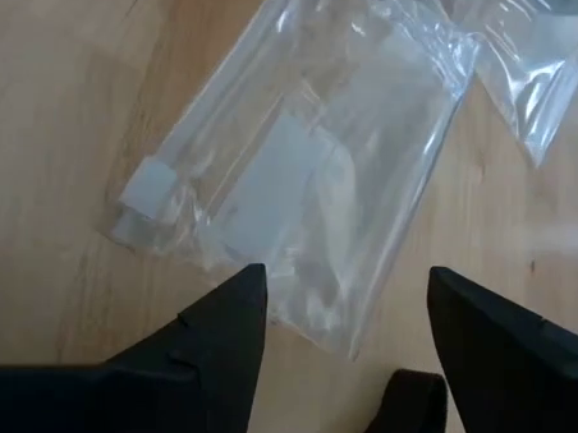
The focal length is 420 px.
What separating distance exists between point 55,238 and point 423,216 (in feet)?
0.466

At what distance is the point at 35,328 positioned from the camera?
9.7 cm

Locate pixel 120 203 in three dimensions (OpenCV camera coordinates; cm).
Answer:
(-4.5, -0.3, 11.2)

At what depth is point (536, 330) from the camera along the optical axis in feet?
0.220

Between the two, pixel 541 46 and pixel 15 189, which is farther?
pixel 541 46

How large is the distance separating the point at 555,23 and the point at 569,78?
0.044 meters

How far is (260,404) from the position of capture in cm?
12.6

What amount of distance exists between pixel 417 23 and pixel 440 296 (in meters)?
0.162

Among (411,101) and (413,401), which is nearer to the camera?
(413,401)

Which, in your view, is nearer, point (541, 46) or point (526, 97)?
point (526, 97)

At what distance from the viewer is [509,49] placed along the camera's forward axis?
0.846 ft

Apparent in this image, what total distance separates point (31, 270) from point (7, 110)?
0.039 meters

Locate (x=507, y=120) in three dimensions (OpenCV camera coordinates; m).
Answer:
(0.130, -0.057, 0.242)

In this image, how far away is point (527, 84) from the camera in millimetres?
265

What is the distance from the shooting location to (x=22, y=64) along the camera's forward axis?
4.09 inches

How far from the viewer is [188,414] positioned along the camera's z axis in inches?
2.23

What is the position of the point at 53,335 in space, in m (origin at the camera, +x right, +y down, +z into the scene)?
(-0.055, 0.028, 0.099)

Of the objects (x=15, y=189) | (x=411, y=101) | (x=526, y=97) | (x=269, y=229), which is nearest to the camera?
(x=15, y=189)

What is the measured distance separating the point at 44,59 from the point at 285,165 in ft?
0.248

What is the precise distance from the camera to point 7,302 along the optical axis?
0.312 ft

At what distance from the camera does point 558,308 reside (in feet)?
0.800

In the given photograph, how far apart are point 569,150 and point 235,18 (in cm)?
26.5

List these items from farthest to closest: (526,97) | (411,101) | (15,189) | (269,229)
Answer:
(526,97) > (411,101) > (269,229) > (15,189)
